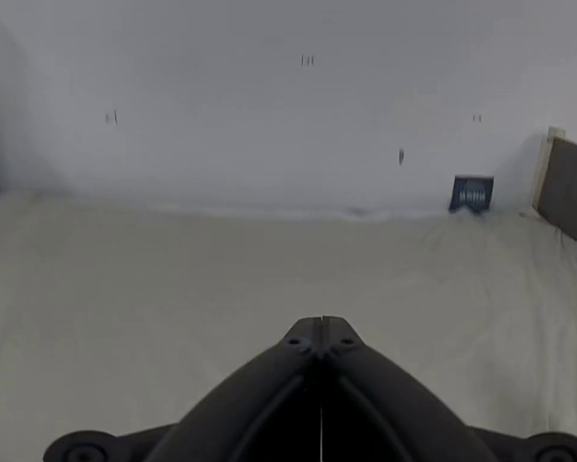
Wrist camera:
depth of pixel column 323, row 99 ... 38 in
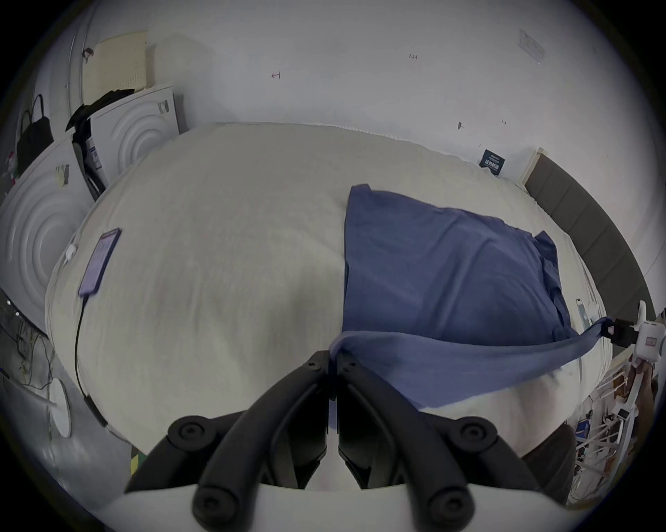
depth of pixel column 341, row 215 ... 13 in
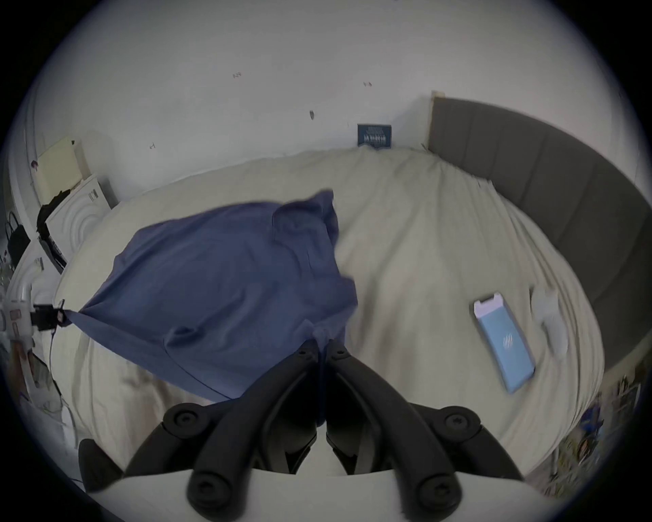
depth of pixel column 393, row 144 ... 34 in
